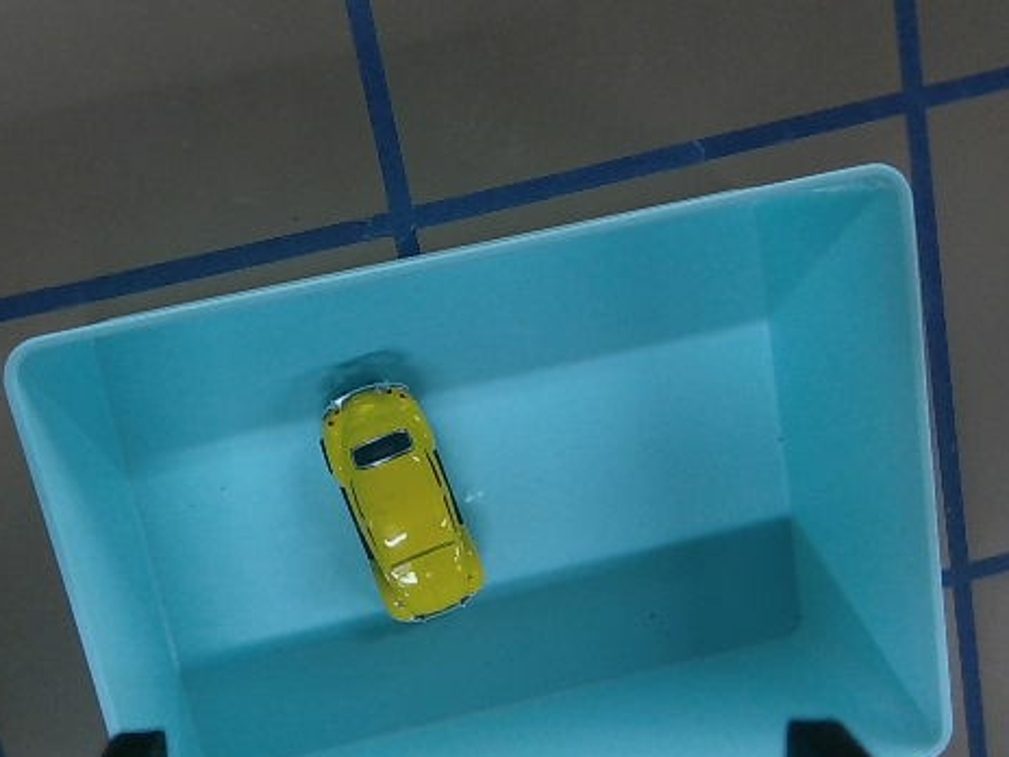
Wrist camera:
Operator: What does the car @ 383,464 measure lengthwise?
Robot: ~108mm.
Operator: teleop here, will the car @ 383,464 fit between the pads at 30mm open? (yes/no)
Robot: No.
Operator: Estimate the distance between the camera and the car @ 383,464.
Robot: ~423mm.
